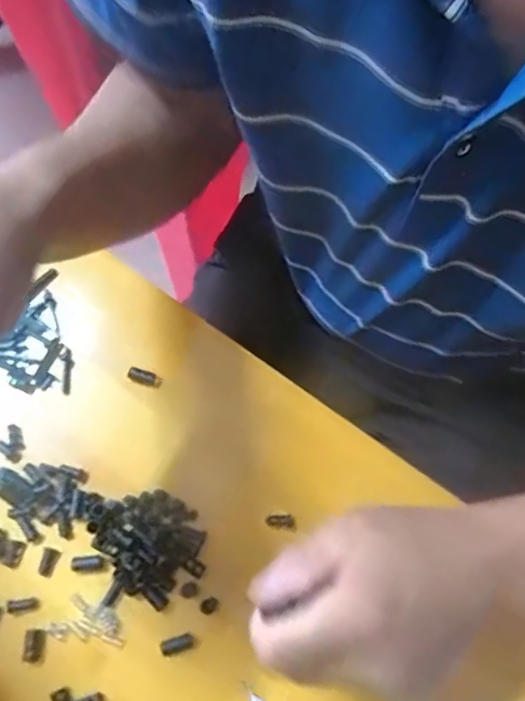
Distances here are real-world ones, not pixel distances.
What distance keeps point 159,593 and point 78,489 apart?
3.38 inches

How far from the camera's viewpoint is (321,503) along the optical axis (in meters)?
0.38

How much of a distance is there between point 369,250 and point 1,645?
12.86 inches

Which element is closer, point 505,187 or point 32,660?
point 505,187

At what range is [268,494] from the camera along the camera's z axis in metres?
0.39

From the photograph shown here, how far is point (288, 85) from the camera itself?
0.27 m

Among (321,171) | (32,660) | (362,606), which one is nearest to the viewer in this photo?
(362,606)

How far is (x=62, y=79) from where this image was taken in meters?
0.96

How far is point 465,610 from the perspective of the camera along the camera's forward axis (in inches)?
10.19

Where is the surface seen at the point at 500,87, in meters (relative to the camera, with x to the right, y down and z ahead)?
(0.089, -0.098, 0.219)

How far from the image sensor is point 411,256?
31.6 cm

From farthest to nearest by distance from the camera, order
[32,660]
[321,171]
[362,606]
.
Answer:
[32,660] → [321,171] → [362,606]

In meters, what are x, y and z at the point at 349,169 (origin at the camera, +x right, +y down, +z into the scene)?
(0.044, -0.091, 0.291)

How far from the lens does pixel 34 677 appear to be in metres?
0.34

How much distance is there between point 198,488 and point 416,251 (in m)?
0.21

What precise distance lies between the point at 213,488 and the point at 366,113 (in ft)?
0.82

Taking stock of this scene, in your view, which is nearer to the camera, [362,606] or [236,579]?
[362,606]

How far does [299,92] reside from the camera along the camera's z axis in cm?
27.2

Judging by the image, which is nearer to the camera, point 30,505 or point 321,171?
point 321,171

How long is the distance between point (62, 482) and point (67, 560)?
50mm

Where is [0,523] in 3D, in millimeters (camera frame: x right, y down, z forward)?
(-171, 113, 370)

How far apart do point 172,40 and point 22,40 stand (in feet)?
2.48

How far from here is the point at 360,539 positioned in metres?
0.27
